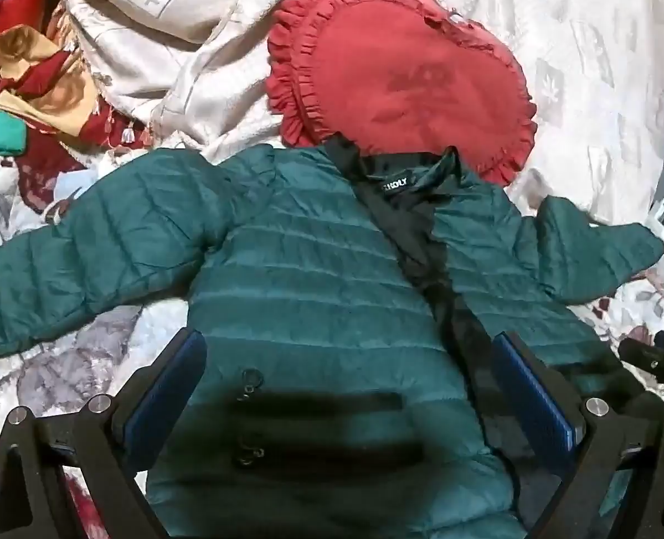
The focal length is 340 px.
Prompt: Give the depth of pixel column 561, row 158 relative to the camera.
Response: 20.8in.

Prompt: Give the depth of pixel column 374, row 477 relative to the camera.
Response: 6.7in.

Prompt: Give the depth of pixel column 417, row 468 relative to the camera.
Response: 7.0in.

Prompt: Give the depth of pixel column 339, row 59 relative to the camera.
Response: 14.9in.

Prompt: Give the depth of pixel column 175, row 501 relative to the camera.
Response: 5.2in.

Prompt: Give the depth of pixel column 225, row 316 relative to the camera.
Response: 9.5in.

